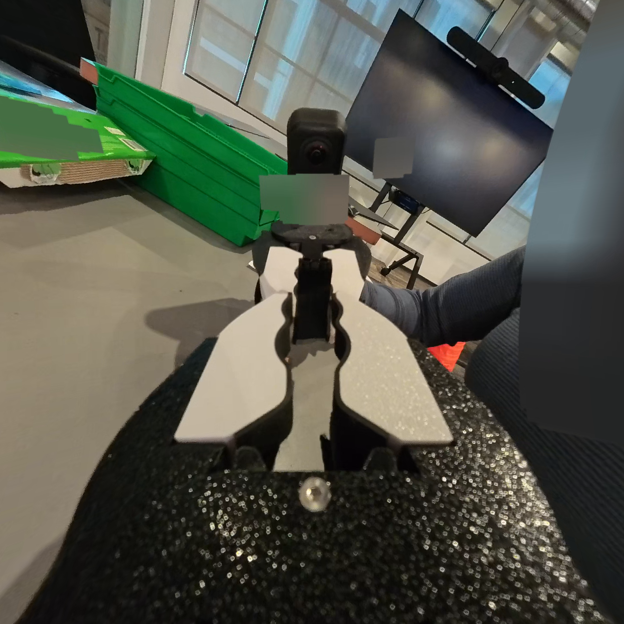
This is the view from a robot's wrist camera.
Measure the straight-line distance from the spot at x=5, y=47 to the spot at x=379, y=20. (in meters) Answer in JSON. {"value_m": 3.778}
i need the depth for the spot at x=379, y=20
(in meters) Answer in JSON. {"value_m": 2.947}
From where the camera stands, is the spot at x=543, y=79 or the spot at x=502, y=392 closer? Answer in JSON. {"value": "spot at x=502, y=392"}
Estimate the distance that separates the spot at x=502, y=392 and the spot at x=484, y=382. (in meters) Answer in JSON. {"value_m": 0.025}
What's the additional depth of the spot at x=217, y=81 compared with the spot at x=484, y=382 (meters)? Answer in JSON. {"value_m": 3.077}
